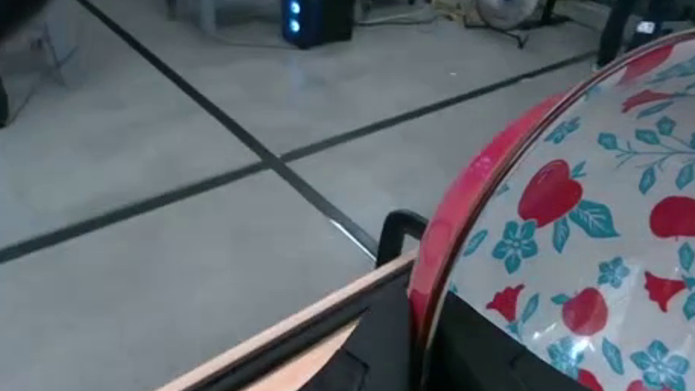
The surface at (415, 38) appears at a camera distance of 3674 millimeters.
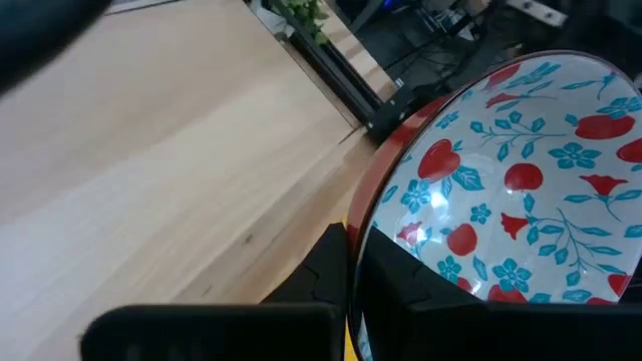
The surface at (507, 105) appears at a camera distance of 123 millimeters.
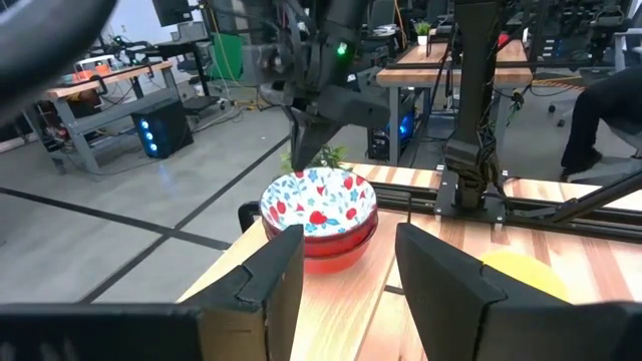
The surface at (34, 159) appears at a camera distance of 3622 millimeters.
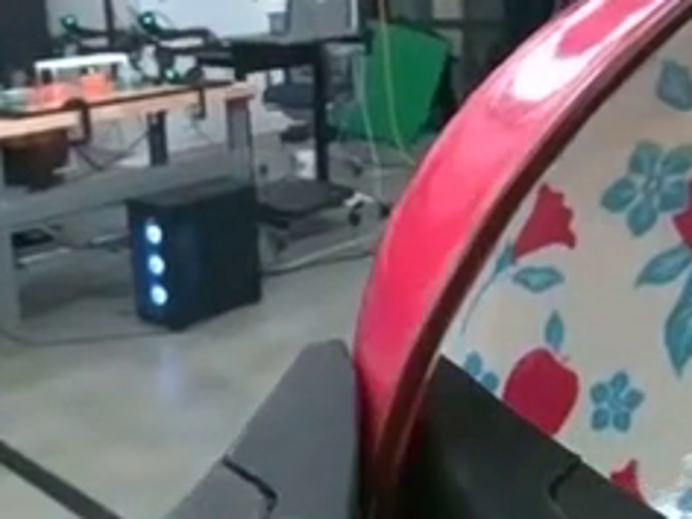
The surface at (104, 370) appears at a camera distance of 3143 millimeters.
